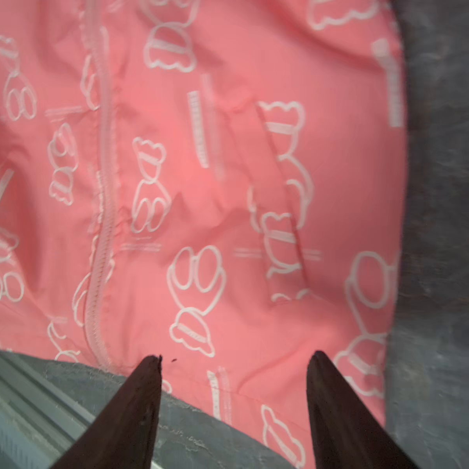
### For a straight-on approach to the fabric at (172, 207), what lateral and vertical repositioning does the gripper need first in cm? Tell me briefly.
I'd say 4.1 centimeters left and 2.1 centimeters up.

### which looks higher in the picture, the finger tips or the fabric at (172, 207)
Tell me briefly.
The fabric at (172, 207) is higher in the picture.

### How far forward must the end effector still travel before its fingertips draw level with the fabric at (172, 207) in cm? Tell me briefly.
10.1 centimeters from the fingertips.

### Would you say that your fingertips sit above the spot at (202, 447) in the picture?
Yes.

